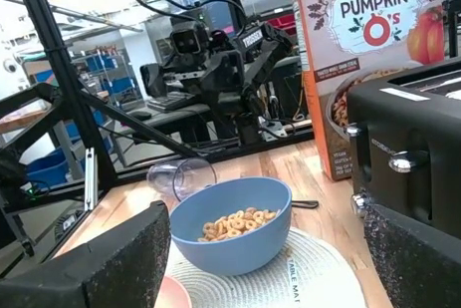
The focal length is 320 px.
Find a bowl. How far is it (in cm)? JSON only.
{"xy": [232, 256], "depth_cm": 31.9}
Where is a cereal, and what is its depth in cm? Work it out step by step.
Pixel: (232, 225)
Edge pixels: (199, 237), (272, 211)
Apparent span = √((272 − 199)² + (237 − 211)²) = 77 px
Physical span ≈ 9.9 cm
Depth = focal length × physical span ÷ apparent span = 320 × 9.9 ÷ 77 = 41.1 cm
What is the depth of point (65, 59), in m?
0.694
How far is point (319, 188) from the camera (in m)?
0.528
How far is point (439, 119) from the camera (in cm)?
22.0
